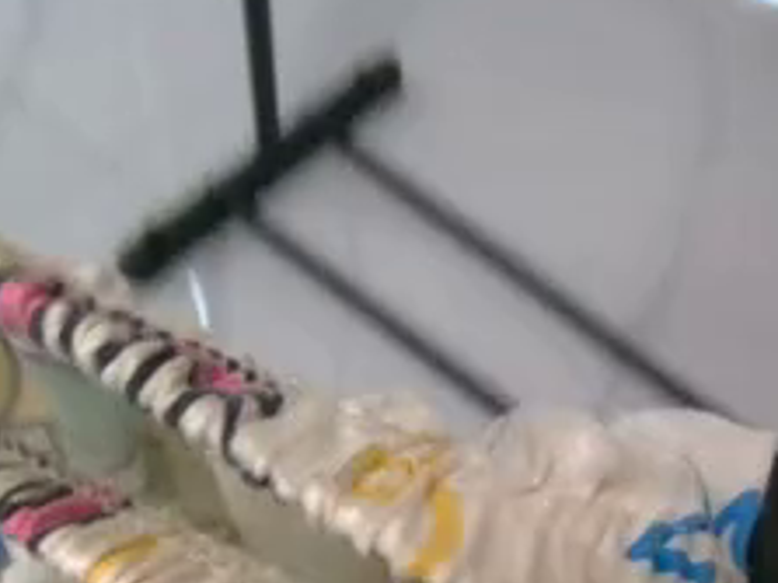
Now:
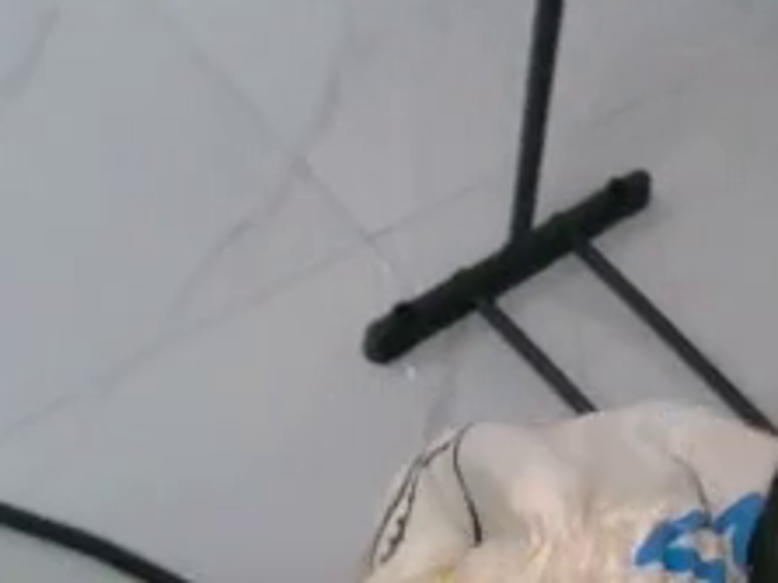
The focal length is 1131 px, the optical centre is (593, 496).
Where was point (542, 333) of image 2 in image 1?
[313, 238]
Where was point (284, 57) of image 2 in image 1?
out of view
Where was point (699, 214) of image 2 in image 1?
[456, 94]
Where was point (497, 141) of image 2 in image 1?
[229, 40]
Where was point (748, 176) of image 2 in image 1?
[502, 46]
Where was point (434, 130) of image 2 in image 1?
[158, 36]
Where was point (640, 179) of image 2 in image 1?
[388, 61]
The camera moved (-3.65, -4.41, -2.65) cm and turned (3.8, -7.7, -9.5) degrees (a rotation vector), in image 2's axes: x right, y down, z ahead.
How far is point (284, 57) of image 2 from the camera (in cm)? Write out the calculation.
In image 1: out of view, so can't triangulate
Estimated depth ≈ 135.2 cm
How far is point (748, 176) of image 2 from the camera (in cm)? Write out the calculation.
In image 1: (502, 46)
Lens distortion: small
With the camera's turn undone = (502, 46) rotated by (-3.8, 7.7, 9.5) degrees = (722, 133)
Parallax in y = 133 - 176 = -43 px
Pixels from centre = 133 - 496 = -363 px
Depth = (focal length * move down - pixels from centre * move ahead) / parallax = (1131 * (-4.41) - (-363) * (-2.65)) / (-43) = (-4987.71 - 961.95) / (-43) = -5949.66 / (-43) = 138.4 cm
